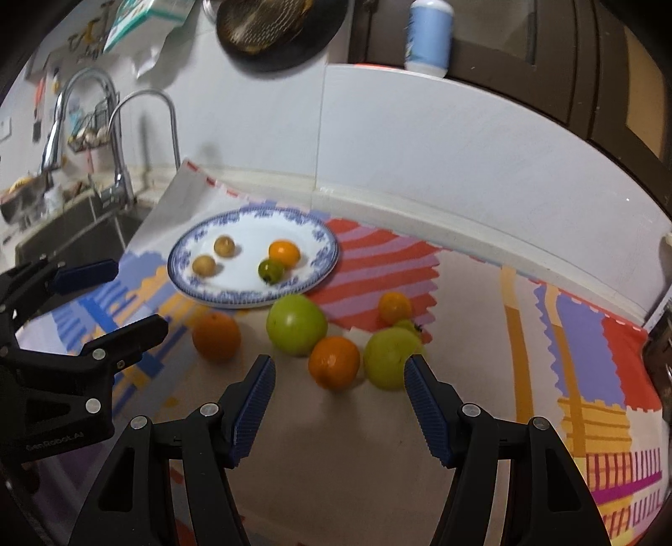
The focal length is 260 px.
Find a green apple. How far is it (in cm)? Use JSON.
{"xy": [295, 323], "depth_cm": 19.0}
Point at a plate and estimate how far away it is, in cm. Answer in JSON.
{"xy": [236, 287], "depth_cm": 26.2}
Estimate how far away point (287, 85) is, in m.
0.293
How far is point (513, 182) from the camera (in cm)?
27.0
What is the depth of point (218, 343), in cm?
18.0
